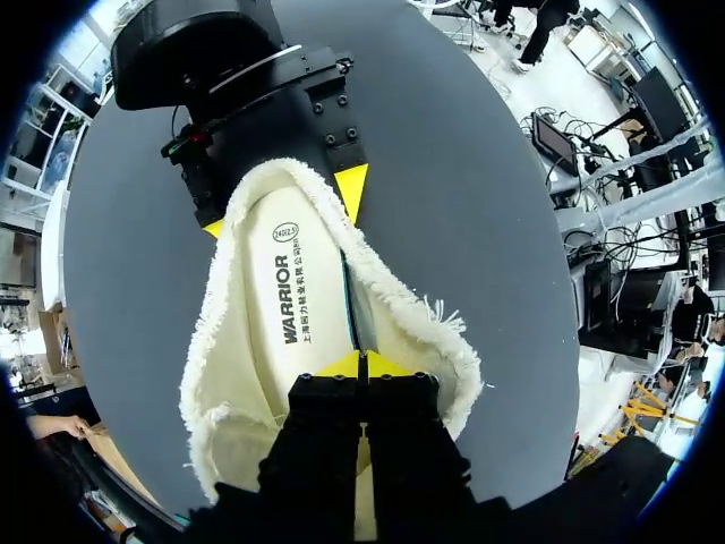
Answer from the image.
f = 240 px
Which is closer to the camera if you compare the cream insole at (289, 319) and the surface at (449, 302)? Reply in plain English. The cream insole at (289, 319) is closer.
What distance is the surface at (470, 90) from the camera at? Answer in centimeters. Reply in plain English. I'd say 17.7 cm.
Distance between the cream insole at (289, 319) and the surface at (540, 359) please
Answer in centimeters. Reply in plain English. About 21.1 cm, straight-line.
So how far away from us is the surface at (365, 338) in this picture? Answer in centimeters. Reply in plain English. Maybe 11.1 cm.
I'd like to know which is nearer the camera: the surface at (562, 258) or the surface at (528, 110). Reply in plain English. The surface at (562, 258) is closer.
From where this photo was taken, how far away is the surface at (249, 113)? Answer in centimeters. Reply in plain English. Its depth is about 16.9 cm.
